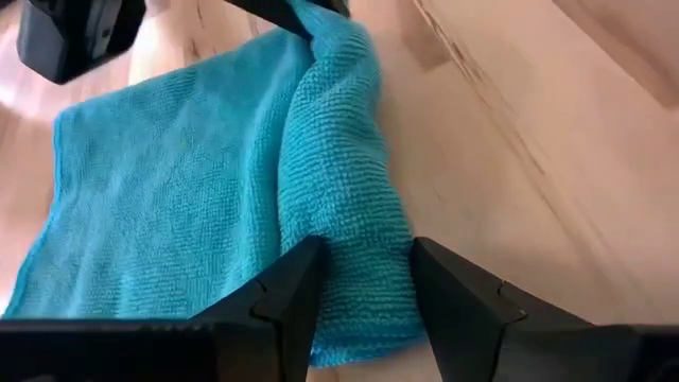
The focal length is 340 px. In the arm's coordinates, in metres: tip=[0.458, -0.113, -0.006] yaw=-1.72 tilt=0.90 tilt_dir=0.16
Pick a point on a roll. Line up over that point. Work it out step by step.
Roll: at (365, 297)
Where the gripper would land: (374, 253)
Gap right in the image ≈ -0.002 m
Gap up in the image ≈ -0.014 m
Image right, in the arm's axes = (cos(yaw), sin(yaw)) = (cos(-1.72), sin(-1.72)) = (-0.149, -0.989)
Image up, in the arm's axes = (-sin(yaw), cos(yaw)) = (0.989, -0.149)
Move = gap right × image right + gap up × image up = -0.002 × (-0.149, -0.989) + (-0.014) × (0.989, -0.149) = (-0.014, 0.004) m
New position = tip + move = (0.458, -0.113) + (-0.014, 0.004) = (0.444, -0.109) m
Length of the move = √((-0.014)² + 0.004²) = 0.015 m
Lined up already (within 0.02 m)? 0.015 < 0.02, so yes
